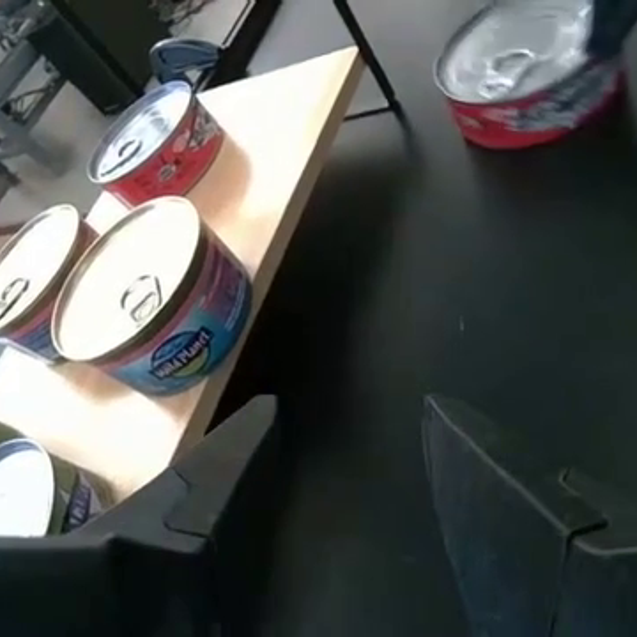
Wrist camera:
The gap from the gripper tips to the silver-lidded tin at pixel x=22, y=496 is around 176 mm.
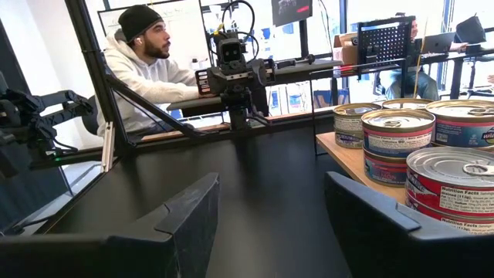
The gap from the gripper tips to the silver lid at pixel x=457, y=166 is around 229 mm.
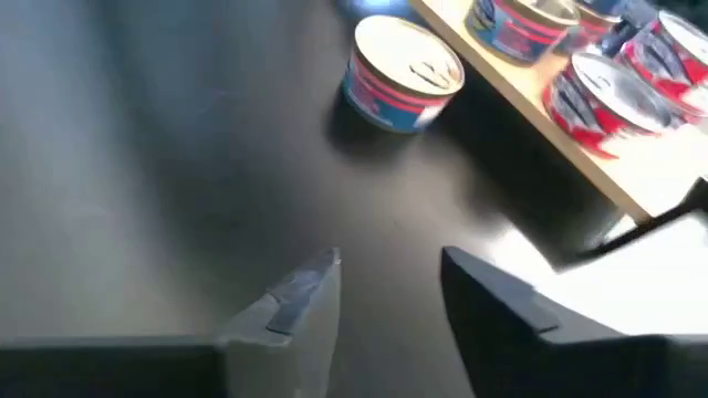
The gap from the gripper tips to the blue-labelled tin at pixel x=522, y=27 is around 253 mm.
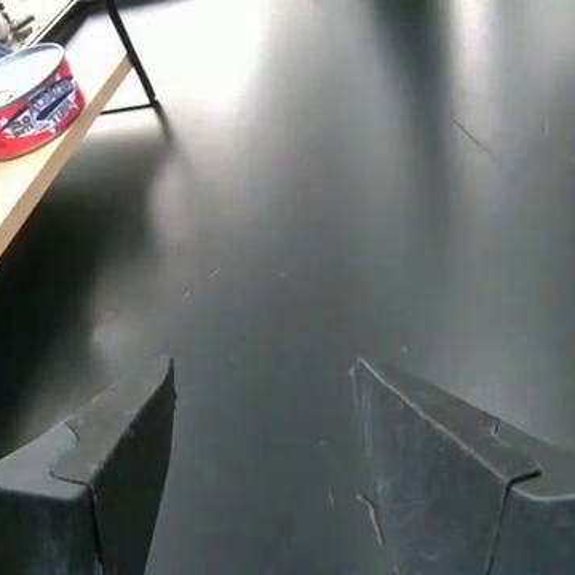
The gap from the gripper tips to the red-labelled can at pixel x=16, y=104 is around 269 mm.
